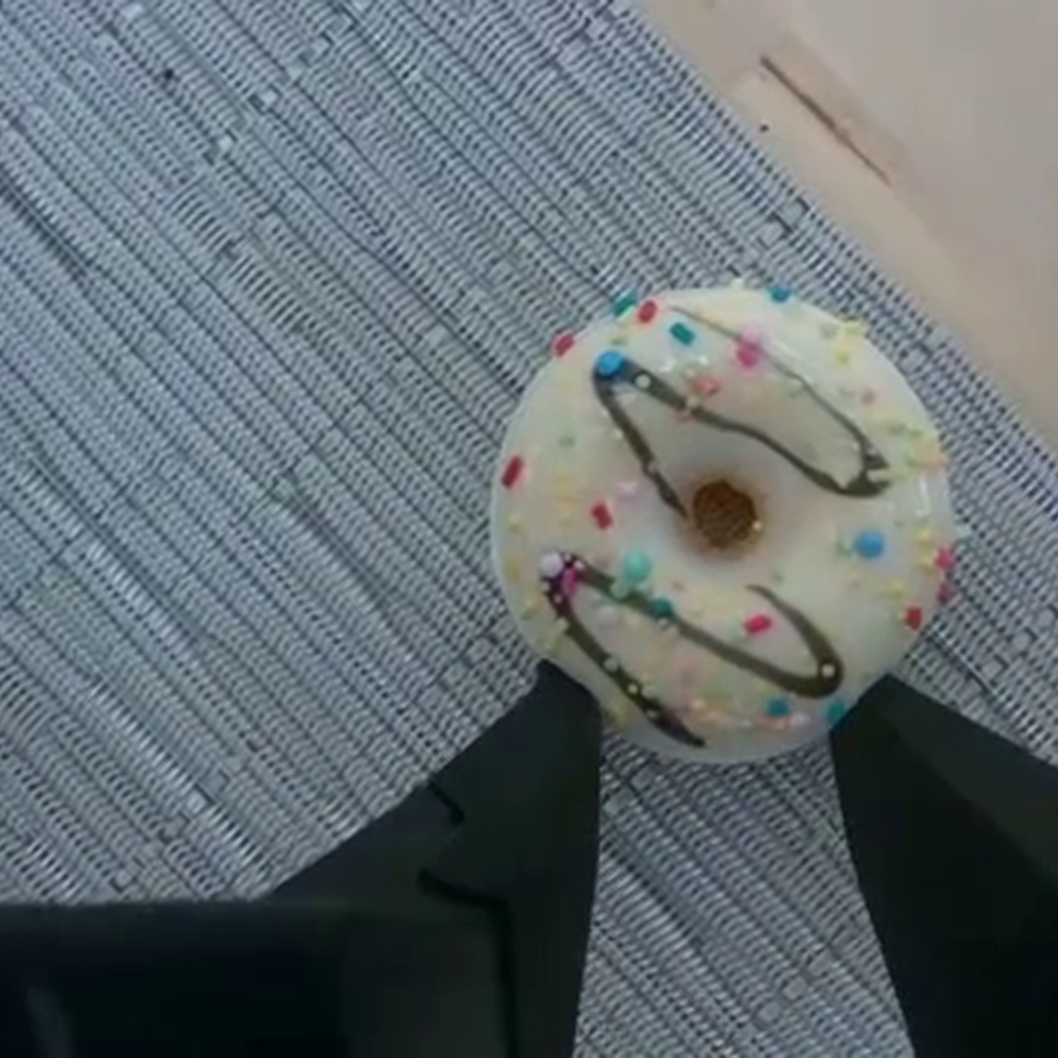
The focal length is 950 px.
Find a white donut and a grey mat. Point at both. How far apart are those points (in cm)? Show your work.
White donut: at (724, 515), depth ≈ 10.0 cm
Grey mat: at (69, 530), depth ≈ 11.7 cm
Gap in the image plane ≈ 7.9 cm
Depth gap = 11.7 - 10.0 = 1.7 cm
Distance = sqrt(gap in the image plane^2 + depth gap^2) = sqrt(7.9^2 + 1.7^2) = 8.1 cm
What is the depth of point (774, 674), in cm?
9.3
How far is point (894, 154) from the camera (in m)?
0.11
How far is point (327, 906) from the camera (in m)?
0.04
